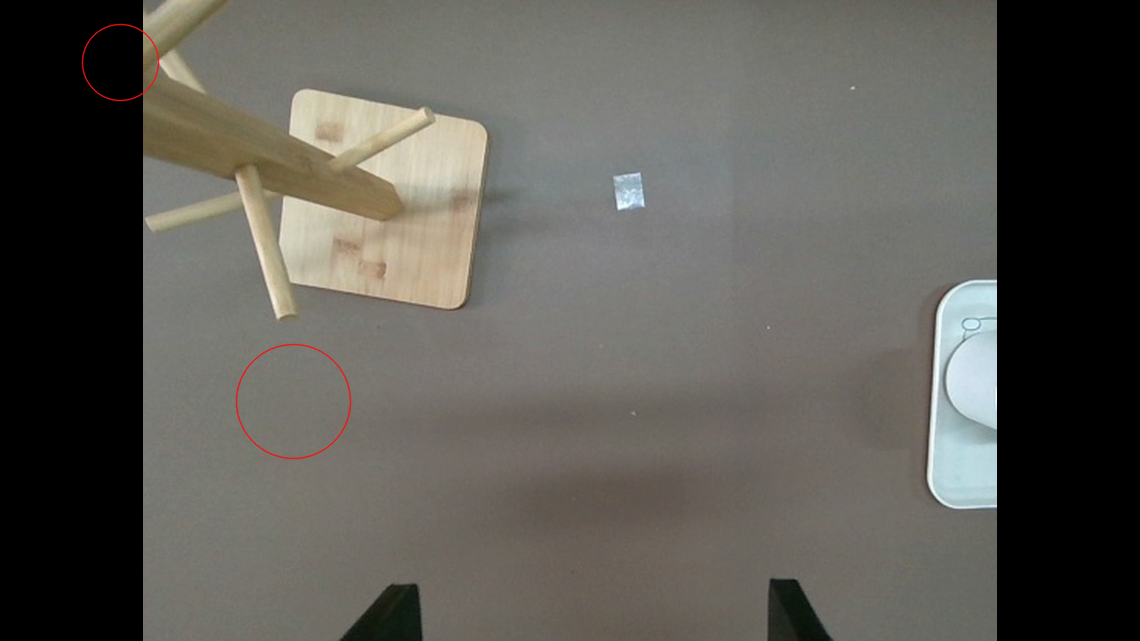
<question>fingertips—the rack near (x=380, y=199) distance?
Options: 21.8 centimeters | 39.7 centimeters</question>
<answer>39.7 centimeters</answer>
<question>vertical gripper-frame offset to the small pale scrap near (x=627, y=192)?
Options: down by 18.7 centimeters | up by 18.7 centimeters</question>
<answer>up by 18.7 centimeters</answer>
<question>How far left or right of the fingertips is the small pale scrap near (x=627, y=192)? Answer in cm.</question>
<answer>right by 0.3 centimeters</answer>
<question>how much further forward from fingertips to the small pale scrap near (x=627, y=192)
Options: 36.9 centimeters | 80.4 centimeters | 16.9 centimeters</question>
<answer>36.9 centimeters</answer>
